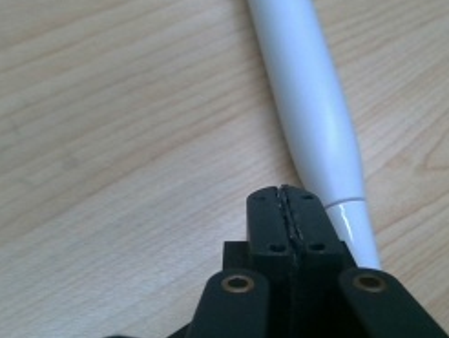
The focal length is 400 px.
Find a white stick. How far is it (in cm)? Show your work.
Pixel: (318, 130)
Endpoints: (284, 131), (347, 112)
Size in pixels = √((347 − 284)² + (131 − 112)²) = 66 px
Actual size ≈ 2.3 cm
Depth = focal length × actual size ÷ size in pixels = 400 × 2.3 ÷ 66 = 13.9 cm
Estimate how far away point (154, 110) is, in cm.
15.4
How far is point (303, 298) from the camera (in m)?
0.079
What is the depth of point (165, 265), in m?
0.133
